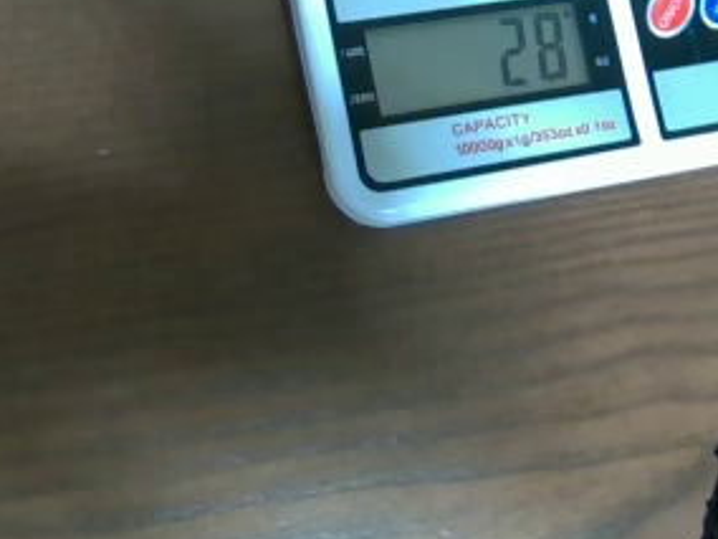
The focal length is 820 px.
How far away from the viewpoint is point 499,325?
0.642 ft

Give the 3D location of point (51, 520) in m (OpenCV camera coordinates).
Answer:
(-0.064, 0.052, 0.172)

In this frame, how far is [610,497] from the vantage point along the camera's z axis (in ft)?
0.636

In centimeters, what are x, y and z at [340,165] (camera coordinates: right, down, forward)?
(-0.4, -2.3, 18.0)

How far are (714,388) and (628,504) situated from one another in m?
0.036

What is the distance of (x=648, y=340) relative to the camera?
202 millimetres

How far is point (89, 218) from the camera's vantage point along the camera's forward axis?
0.183m

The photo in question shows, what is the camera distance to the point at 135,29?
19.1 cm

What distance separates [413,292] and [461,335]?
1.5cm

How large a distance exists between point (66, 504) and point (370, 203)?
91mm

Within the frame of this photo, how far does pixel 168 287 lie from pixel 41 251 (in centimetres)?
2.9

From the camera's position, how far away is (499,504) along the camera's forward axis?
189 millimetres

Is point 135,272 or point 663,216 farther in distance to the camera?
point 663,216

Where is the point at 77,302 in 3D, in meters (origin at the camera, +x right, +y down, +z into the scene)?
(-0.062, 0.007, 0.179)

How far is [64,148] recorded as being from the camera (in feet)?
0.603

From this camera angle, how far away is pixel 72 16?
0.189 metres

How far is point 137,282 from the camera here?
18.2 cm

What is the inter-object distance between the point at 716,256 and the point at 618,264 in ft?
0.087

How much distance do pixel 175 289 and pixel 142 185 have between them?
0.083 feet

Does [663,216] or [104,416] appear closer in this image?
[104,416]
